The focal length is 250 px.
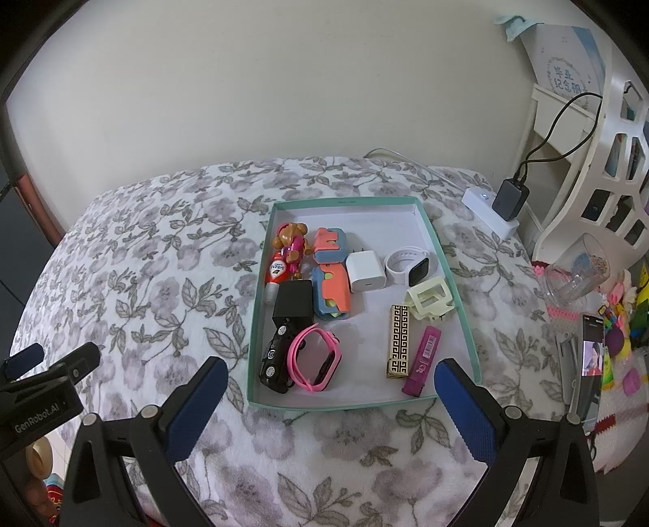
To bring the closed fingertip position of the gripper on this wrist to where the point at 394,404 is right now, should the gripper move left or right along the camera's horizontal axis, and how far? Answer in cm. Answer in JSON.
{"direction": "right", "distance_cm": 6.5}

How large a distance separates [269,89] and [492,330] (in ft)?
1.99

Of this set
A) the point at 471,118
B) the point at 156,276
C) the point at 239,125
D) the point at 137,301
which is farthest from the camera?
the point at 239,125

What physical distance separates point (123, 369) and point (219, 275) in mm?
205

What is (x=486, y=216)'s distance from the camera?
37.0 centimetres

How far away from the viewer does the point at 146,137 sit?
47.8cm

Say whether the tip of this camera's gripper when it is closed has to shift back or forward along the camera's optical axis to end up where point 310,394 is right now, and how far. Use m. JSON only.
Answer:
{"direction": "forward", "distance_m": 0.106}

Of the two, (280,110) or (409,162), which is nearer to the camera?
(280,110)

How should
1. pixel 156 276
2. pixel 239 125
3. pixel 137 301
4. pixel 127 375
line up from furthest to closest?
1. pixel 239 125
2. pixel 156 276
3. pixel 137 301
4. pixel 127 375

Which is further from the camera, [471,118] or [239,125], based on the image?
[239,125]

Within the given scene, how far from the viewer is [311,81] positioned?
0.39 meters

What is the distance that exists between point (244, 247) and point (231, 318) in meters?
0.12

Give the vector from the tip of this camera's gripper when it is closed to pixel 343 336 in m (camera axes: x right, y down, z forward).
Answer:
(0.015, 0.019, 0.141)

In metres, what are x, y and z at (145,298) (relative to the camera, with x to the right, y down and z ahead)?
(-0.287, 0.021, 0.313)

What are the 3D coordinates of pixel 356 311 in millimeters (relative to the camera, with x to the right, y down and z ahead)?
(31, 30, 287)

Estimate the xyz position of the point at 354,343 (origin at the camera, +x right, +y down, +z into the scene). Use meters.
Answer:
(0.028, 0.063, 0.265)

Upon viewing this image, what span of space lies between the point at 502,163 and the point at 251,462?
762mm

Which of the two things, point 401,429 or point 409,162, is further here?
point 409,162

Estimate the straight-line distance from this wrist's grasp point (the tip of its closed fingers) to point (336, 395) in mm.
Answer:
128

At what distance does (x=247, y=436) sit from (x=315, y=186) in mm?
411

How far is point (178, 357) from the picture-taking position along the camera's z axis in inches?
10.27

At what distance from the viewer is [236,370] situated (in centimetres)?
25.3

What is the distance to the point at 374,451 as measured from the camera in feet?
0.66

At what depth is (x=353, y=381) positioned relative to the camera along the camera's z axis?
24.1 cm

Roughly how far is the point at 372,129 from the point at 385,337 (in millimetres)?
457

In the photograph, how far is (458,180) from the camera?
1.488 ft

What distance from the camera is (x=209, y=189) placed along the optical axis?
47.2cm
